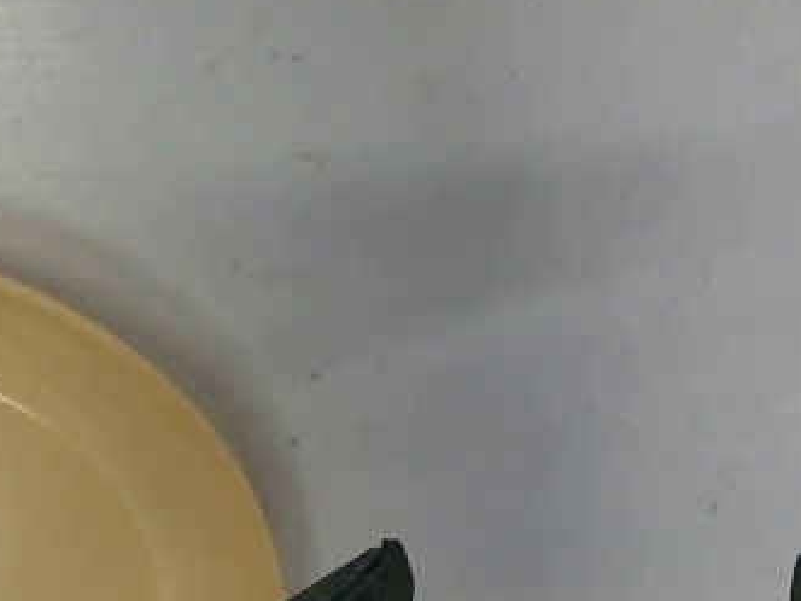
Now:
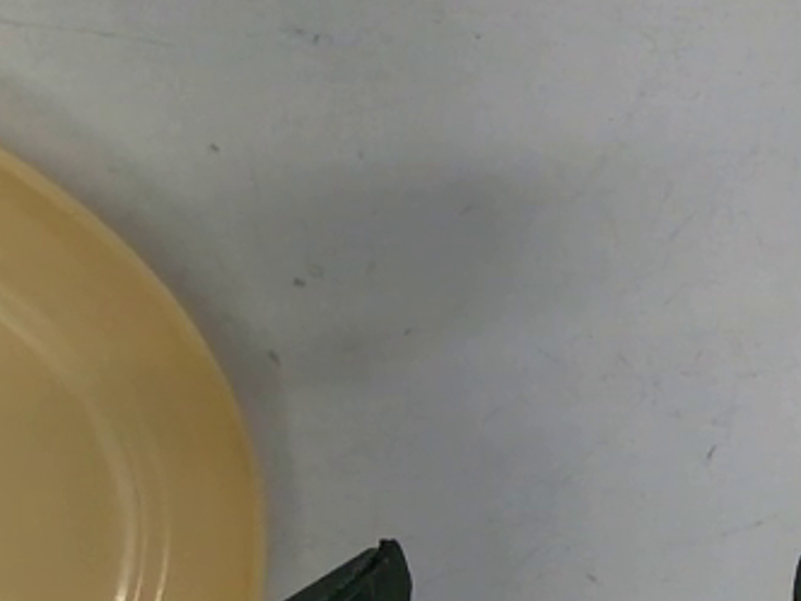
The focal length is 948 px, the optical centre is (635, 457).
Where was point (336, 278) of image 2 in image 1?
[348, 370]
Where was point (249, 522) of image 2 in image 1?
[271, 595]
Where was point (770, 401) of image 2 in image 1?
[772, 454]
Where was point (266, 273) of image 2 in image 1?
[285, 370]
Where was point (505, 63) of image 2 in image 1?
[497, 166]
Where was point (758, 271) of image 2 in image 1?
[754, 334]
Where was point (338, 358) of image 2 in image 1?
[353, 440]
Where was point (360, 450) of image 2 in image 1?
[376, 519]
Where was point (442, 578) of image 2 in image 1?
out of view
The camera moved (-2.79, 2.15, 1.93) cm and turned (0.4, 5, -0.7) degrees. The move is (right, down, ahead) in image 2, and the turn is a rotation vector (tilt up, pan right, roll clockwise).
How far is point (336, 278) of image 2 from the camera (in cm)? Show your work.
Same point in image 1: (348, 370)
Lens distortion: small
Without the rotation = (348, 370) rotated by (-0.4, -5, 0.7) degrees = (256, 370)
Parallax in y = 370 - 278 = 92 px
Pixels from centre = 370 - 457 = -87 px
Depth = (focal length * move down - pixels from centre * move ahead) / parallax = (948 * 2.15 - (-87) * 1.93) / 92 = (2038.2 - (-167.91)) / 92 = 2206.11 / 92 = 24.0 cm
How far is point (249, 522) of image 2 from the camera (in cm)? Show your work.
Same point in image 1: (271, 595)
Lens distortion: small
Without the rotation = (271, 595) rotated by (-0.4, -5, 0.7) degrees = (170, 602)
Parallax in y = 602 - 522 = 80 px
Pixels from centre = 602 - 457 = 145 px
Depth = (focal length * move down - pixels from centre * move ahead) / parallax = (948 * 2.15 - 145 * 1.93) / 80 = (2038.2 - 279.85) / 80 = 1758.35 / 80 = 22.0 cm
